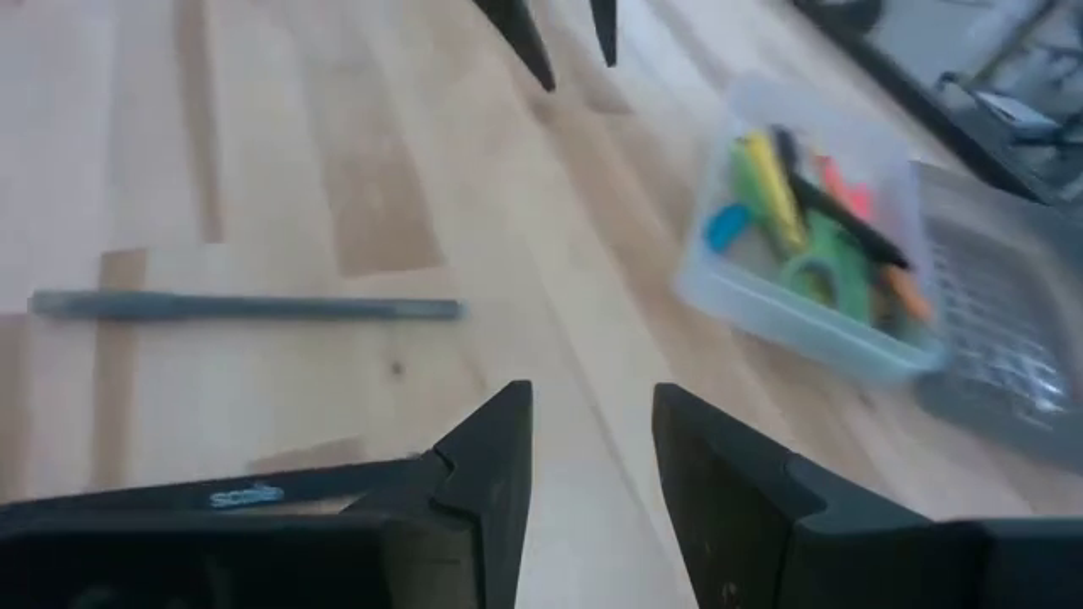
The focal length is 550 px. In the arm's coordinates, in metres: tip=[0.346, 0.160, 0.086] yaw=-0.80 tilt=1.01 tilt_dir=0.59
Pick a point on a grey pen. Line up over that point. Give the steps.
Grey pen: at (54, 303)
Spot straight below the gripper: (491, 531)
Gap right in the image ≈ -0.165 m
Gap up in the image ≈ 0.067 m
Image right, in the arm's axes = (cos(yaw), sin(yaw)) = (cos(-0.80), sin(-0.80)) = (0.697, -0.717)
Image up, in the arm's axes = (-sin(yaw), cos(yaw)) = (0.717, 0.697)
Move = gap right × image right + gap up × image up = -0.165 × (0.697, -0.717) + 0.067 × (0.717, 0.697) = (-0.067, 0.165) m
Goal = tip + move = (0.346, 0.160) + (-0.067, 0.165) = (0.279, 0.325) m
Distance to move = √((-0.067)² + 0.165²) = 0.178 m
Lined up to begin with (within 0.02 m)? 0.178 ≥ 0.02, so no
